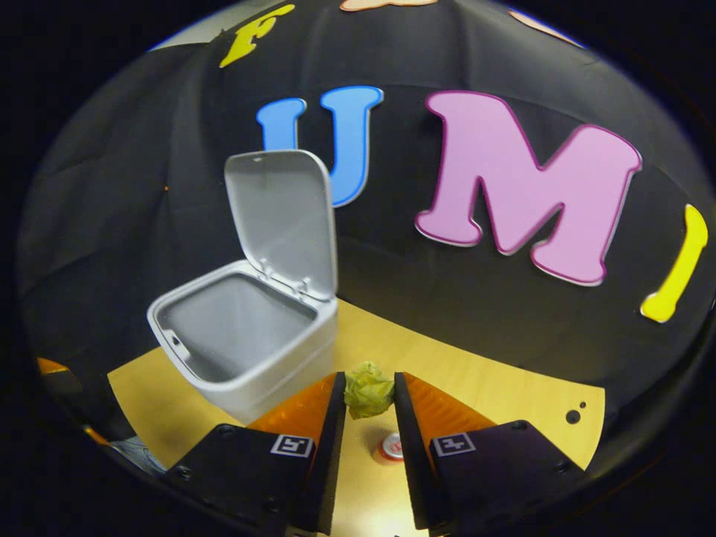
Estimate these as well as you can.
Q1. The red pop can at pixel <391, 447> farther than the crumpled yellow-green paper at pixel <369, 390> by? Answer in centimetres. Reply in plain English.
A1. Around 12.8 cm, I think.

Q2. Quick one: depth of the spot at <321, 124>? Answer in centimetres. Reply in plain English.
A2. About 38.6 cm from the camera.

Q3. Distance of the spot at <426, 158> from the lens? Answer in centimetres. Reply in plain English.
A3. I'd estimate 33.8 cm.

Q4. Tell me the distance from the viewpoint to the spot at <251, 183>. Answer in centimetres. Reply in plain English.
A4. Maybe 26.2 cm.

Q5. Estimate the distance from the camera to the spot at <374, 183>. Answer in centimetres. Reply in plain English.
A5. Looks like 41.6 cm.

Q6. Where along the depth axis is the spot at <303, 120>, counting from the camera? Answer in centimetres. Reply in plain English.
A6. 39.4 cm from the camera.

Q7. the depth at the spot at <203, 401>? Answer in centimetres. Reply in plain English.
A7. Depth: 41.4 cm.

